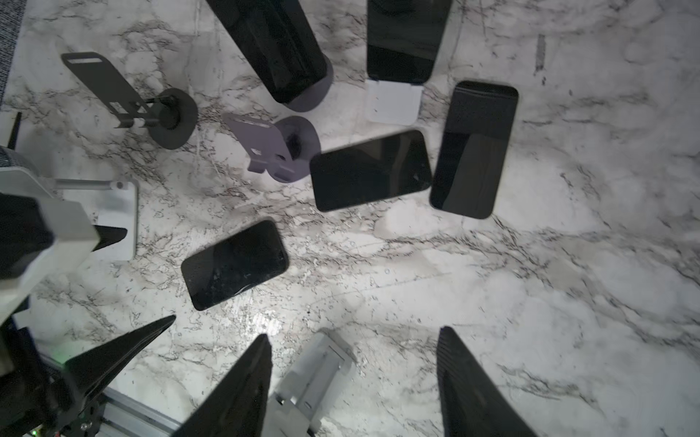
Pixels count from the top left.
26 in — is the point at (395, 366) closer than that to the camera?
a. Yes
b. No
a
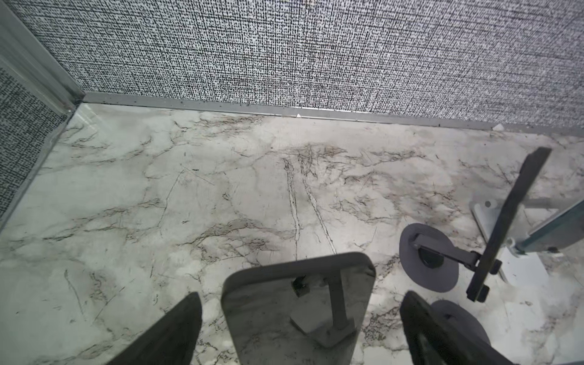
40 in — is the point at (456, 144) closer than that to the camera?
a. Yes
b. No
a
